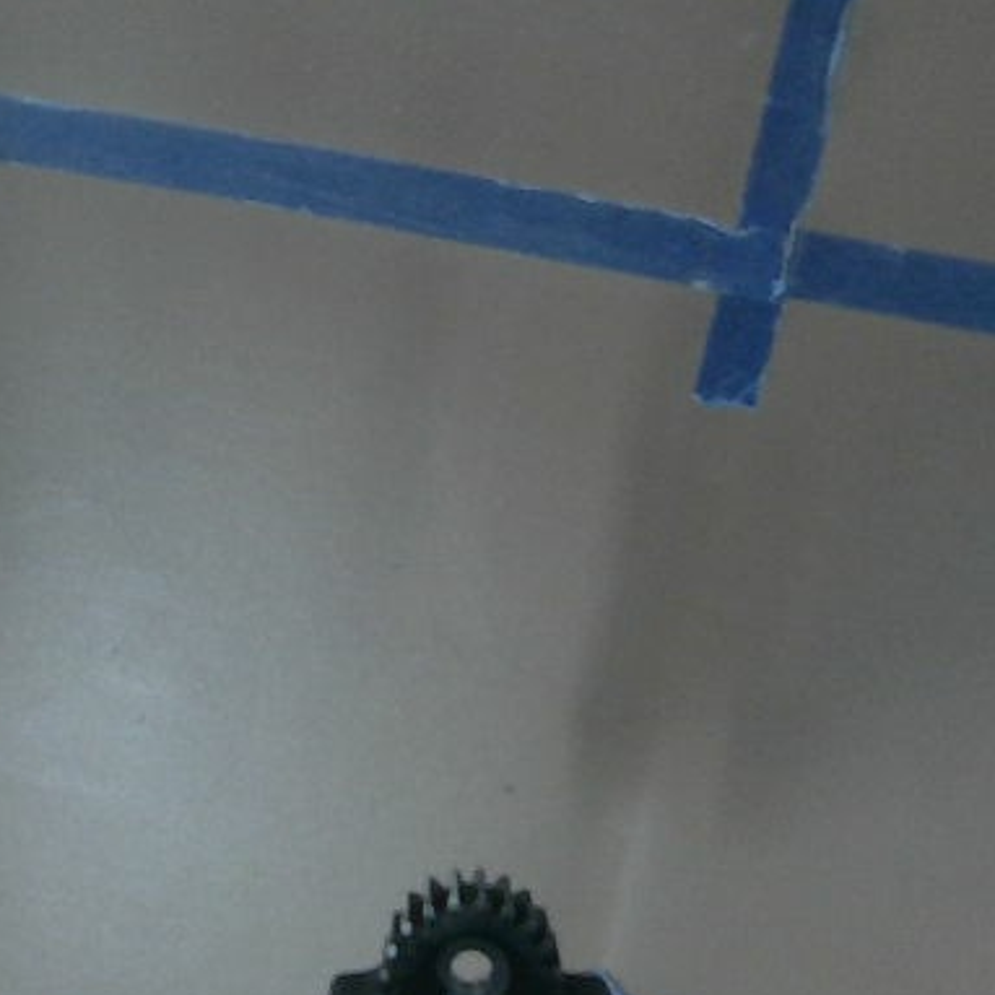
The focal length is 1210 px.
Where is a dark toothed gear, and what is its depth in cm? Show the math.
Position in the image: (474, 980)
Edges: (388, 988), (558, 950)
Apparent size = √((558 − 388)² + (988 − 950)²) = 174 px
Real size ≈ 2.4 cm
Depth = focal length × real size / apparent size = 1210 × 2.4 / 174 = 16.7 cm
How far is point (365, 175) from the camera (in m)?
0.189
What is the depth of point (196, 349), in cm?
19.9
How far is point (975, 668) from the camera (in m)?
0.192
